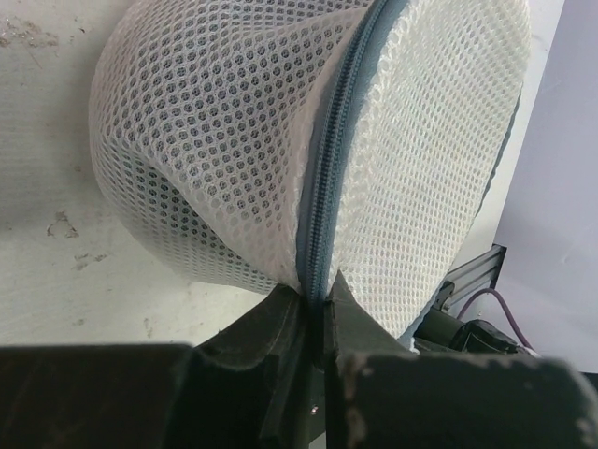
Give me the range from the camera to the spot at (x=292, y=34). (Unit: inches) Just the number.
5.0
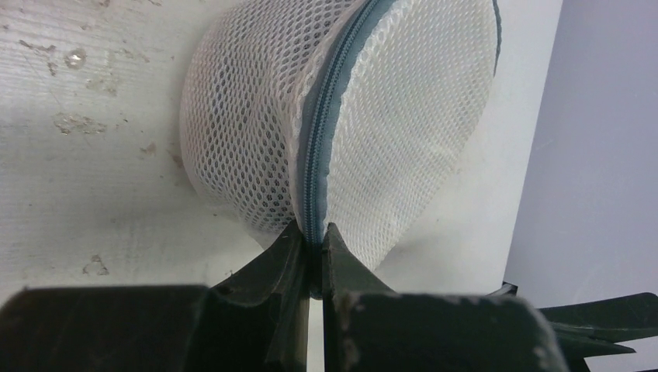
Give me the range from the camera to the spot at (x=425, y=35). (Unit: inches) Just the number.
5.7
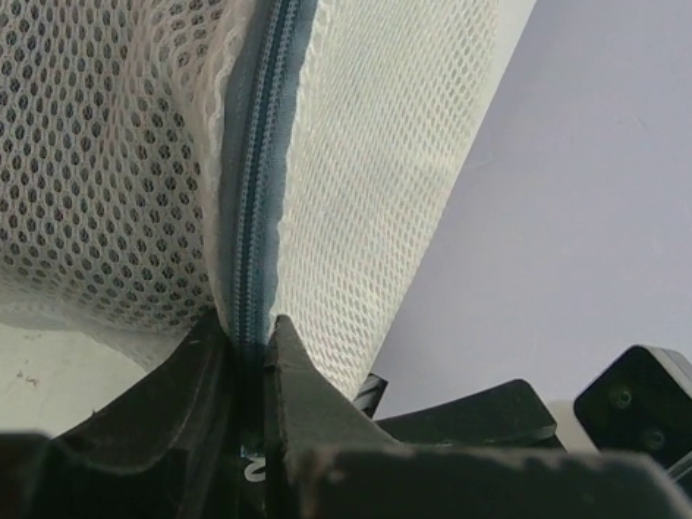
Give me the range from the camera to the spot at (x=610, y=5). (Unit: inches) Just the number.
26.9
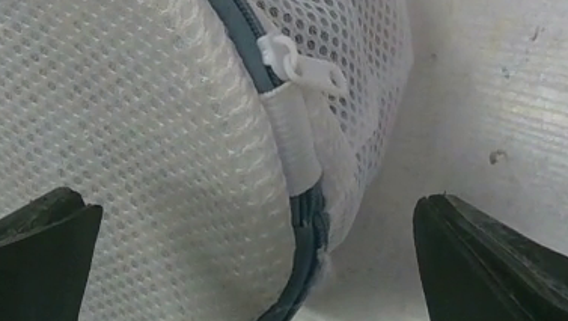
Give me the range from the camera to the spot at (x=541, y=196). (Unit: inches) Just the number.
9.0
